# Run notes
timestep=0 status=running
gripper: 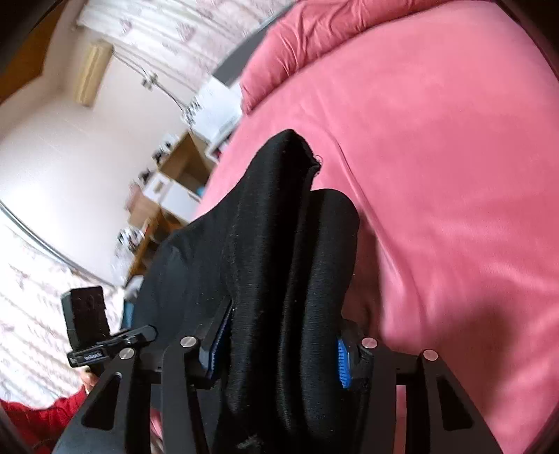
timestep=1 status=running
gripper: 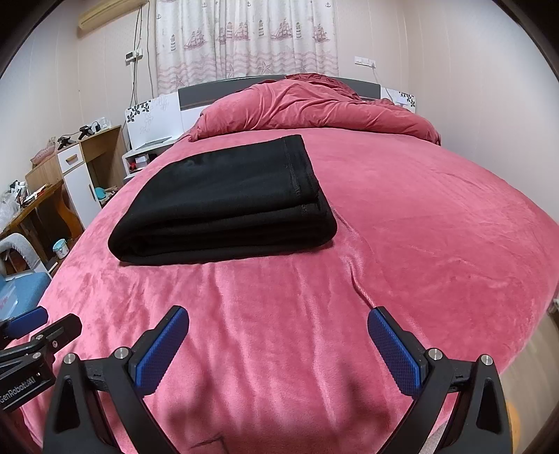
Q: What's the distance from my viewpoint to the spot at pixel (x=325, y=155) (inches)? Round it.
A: 22 inches
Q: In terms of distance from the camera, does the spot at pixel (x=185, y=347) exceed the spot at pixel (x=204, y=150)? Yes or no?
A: no
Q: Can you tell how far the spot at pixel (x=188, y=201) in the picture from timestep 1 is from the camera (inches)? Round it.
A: 9 inches
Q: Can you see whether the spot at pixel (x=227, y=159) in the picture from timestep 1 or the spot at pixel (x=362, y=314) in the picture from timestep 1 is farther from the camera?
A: the spot at pixel (x=227, y=159) in the picture from timestep 1
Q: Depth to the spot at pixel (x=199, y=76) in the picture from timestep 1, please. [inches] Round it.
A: 51 inches
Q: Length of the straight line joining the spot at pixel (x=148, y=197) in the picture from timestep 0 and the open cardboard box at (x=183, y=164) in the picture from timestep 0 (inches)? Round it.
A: 28 inches
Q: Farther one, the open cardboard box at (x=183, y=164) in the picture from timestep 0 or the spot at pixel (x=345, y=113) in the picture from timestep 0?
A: the open cardboard box at (x=183, y=164) in the picture from timestep 0
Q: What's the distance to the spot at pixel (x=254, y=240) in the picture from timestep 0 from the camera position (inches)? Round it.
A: 4 inches
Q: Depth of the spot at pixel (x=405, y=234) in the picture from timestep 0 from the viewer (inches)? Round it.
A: 5 inches
